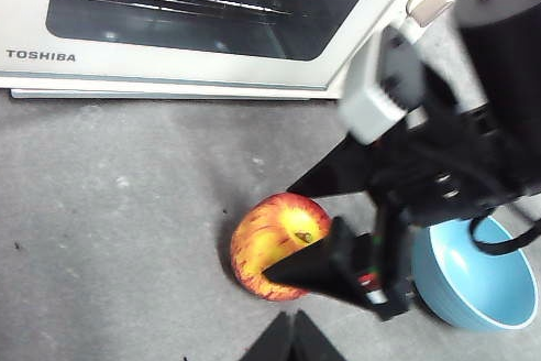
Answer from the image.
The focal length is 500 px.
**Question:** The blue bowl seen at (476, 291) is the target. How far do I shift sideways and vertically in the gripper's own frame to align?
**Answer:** Right: 17.4 centimeters, then down: 17.4 centimeters.

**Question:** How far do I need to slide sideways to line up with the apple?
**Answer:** Left: 0.5 centimeters.

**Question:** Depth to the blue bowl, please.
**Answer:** 47.8 centimeters.

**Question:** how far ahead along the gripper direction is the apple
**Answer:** 20.7 centimeters.

